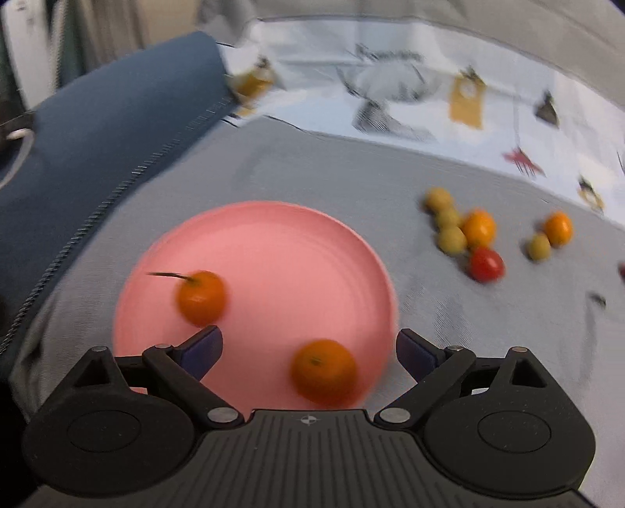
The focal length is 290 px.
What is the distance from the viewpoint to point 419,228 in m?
0.269

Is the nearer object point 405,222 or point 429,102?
point 405,222

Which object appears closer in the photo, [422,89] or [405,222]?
[405,222]

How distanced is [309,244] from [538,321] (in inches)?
8.37

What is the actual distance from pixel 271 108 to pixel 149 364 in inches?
18.21

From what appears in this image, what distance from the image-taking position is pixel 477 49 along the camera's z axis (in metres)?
0.335

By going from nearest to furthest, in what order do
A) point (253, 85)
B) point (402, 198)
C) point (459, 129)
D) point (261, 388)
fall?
point (261, 388), point (402, 198), point (459, 129), point (253, 85)

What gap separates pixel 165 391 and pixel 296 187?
0.876 feet

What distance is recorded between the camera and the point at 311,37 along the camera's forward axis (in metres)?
0.410

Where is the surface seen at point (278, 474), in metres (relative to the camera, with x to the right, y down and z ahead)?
(-0.005, 0.037, 0.041)

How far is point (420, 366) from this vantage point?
10.5 centimetres

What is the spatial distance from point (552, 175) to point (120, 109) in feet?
1.974

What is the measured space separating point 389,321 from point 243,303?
10.5cm

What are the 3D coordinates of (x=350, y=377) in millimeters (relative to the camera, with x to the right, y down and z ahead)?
(23, 67, 159)

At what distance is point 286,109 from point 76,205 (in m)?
0.347

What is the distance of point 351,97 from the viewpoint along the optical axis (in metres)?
0.445

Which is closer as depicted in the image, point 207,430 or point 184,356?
point 207,430

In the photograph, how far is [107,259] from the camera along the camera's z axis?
0.225 meters

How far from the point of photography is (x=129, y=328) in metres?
0.178

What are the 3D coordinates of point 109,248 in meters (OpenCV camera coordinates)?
(-0.191, -0.013, 0.231)

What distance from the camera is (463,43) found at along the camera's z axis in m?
0.337

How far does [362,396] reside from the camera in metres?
0.157

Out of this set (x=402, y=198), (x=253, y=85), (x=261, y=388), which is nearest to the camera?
(x=261, y=388)
